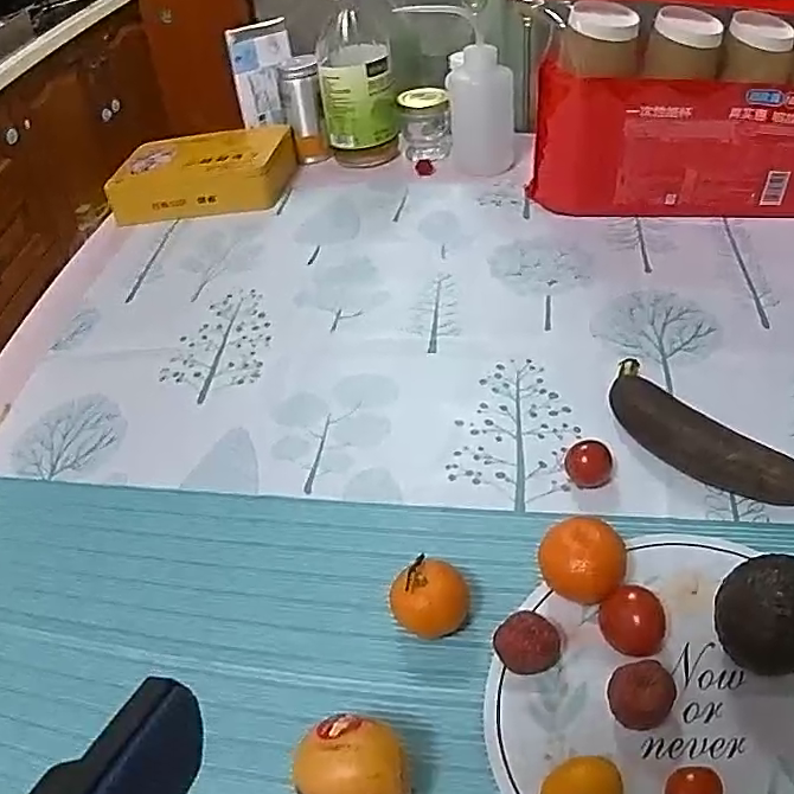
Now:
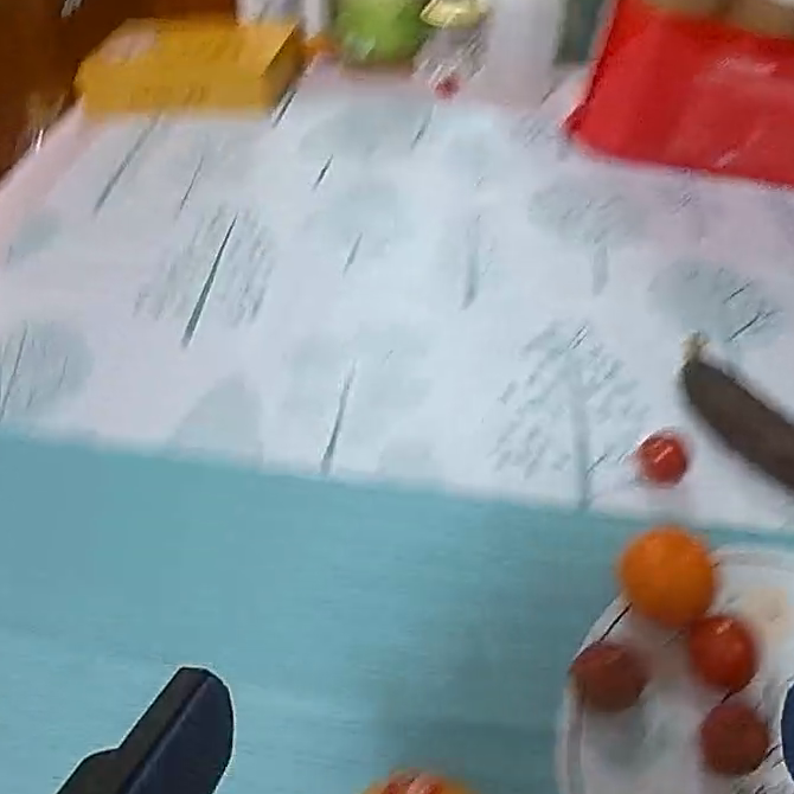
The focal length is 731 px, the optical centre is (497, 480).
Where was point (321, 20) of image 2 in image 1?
[311, 120]
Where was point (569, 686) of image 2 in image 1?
[495, 655]
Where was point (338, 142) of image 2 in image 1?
[328, 226]
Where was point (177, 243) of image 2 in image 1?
[193, 325]
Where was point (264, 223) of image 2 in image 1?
[264, 303]
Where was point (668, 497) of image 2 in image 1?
[596, 496]
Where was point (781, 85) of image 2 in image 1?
[705, 123]
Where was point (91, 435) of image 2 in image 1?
[124, 481]
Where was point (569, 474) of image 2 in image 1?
[508, 485]
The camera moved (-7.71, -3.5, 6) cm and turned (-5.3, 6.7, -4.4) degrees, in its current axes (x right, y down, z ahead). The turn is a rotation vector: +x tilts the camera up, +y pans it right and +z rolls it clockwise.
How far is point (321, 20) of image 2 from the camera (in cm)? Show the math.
Same point in image 1: (311, 120)
Lens distortion: too large to triangulate
Estimated depth ≈ 53.2 cm
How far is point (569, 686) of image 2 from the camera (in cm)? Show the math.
Same point in image 1: (495, 655)
Lens distortion: small
With the camera's turn undone = (495, 655) rotated by (5.3, -6.7, 4.4) degrees = (399, 582)
Parallax in x = 399 − 569 = -170 px
Pixels from centre = 399 − 497 = -98 px
Depth = (focal length × move right − pixels from centre × move ahead) ÷ parallax = (731 × (-7.71) − (-98) × 6) ÷ (-170) = (-5636.01 − (-588)) ÷ (-170) = -5048.01 ÷ (-170) = 29.7 cm
